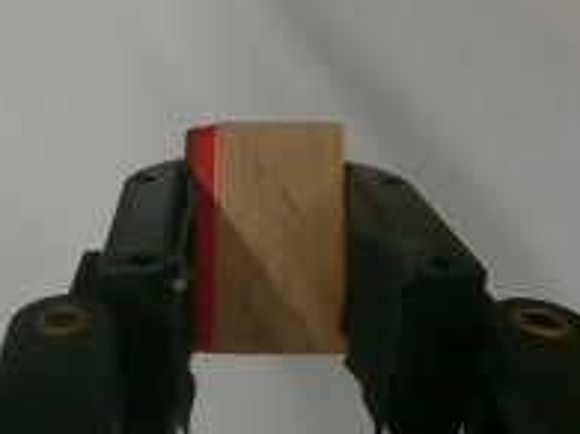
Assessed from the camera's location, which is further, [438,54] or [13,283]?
[438,54]

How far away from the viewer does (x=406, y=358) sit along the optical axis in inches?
3.12

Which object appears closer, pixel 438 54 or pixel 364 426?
pixel 364 426

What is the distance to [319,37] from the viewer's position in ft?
0.794

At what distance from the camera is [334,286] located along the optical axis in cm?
9.5

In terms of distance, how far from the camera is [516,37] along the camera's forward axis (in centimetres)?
24.7

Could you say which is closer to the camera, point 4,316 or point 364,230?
point 364,230

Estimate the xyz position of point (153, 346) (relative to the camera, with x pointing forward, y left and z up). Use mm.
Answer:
(76, 16, -15)

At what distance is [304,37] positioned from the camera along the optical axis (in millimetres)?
242

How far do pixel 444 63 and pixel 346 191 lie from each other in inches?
6.34

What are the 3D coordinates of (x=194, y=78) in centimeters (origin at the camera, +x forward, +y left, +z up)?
(23.5, 3.5, 5.1)

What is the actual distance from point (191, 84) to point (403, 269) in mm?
173

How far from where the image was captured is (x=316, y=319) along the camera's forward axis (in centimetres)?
9.4

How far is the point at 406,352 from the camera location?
7.9 centimetres

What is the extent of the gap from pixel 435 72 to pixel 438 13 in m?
0.024

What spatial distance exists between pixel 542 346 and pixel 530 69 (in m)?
0.195

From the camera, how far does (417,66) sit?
0.242m
